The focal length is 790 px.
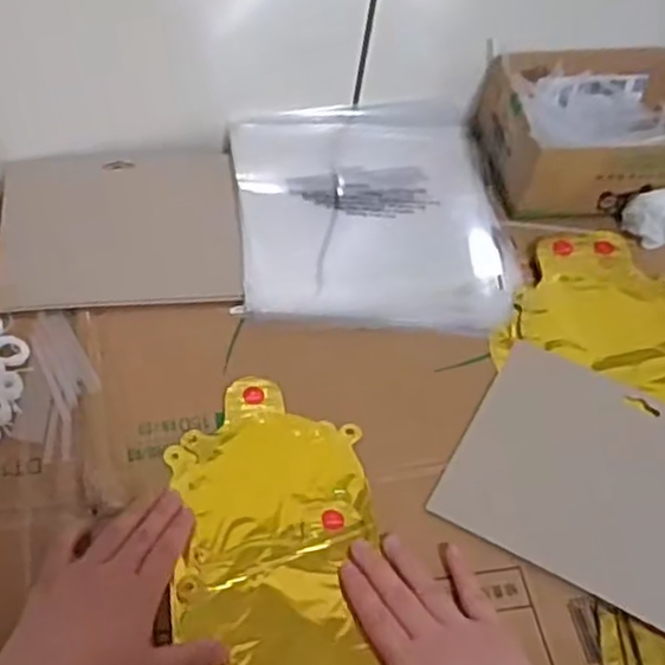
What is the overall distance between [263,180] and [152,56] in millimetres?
135

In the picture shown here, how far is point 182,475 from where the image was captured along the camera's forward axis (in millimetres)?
522

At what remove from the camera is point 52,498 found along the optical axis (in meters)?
0.501

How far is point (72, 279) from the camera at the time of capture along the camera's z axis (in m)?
0.649

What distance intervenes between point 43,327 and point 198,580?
0.757 ft

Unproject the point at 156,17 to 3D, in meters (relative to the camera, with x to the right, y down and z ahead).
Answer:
(-0.144, -0.249, 0.655)

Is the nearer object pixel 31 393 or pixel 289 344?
pixel 31 393

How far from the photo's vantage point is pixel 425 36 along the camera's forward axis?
0.710m

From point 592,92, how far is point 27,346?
0.538 meters

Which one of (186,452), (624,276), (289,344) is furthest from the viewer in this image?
(624,276)

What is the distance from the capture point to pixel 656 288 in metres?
0.665

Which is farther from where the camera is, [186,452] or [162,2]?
[162,2]

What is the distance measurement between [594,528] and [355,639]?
0.244 metres

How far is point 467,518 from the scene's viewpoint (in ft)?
2.213

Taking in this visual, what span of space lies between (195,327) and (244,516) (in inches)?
6.41

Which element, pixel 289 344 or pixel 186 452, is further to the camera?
pixel 289 344

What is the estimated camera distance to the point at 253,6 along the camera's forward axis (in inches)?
26.15

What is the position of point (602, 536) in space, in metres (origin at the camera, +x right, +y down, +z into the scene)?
(0.204, 0.160, 0.627)

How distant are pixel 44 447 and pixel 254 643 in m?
0.196

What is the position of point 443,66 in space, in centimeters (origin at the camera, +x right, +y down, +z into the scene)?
(9.0, -22.6, 74.4)

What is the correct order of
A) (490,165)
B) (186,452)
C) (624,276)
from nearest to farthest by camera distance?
(186,452), (624,276), (490,165)

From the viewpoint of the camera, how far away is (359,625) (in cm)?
48.1

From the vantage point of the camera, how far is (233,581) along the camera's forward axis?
1.586ft
